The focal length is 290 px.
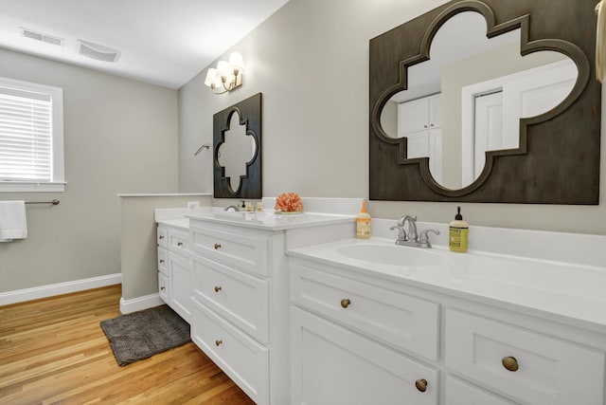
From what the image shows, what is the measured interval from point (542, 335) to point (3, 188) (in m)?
3.80

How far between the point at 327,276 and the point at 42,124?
10.8ft

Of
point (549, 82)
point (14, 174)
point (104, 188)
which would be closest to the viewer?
point (549, 82)

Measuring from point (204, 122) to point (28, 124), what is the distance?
1.58m

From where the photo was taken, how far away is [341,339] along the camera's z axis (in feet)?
3.26

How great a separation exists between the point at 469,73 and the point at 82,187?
3498 millimetres

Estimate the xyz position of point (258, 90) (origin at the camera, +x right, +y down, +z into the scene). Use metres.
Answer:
(-0.35, -0.89, 2.30)

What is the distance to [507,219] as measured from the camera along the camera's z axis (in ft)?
3.65

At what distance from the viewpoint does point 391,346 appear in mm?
865

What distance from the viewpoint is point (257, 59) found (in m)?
2.31

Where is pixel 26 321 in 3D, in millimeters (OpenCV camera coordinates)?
(-2244, 959, 2332)

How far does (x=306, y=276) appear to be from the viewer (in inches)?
44.4

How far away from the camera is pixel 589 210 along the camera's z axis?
949mm

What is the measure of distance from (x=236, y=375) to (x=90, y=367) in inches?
38.3

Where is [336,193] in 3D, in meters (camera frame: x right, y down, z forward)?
(0.20, -0.06, 1.72)

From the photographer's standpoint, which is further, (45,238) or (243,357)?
(45,238)

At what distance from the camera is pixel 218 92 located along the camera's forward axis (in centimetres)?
281

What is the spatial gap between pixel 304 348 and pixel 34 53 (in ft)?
11.6

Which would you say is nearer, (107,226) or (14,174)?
(14,174)

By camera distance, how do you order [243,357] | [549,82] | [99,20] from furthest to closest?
[99,20]
[243,357]
[549,82]

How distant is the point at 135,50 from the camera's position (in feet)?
8.68

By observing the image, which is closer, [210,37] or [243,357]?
[243,357]

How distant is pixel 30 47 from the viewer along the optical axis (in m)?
2.58
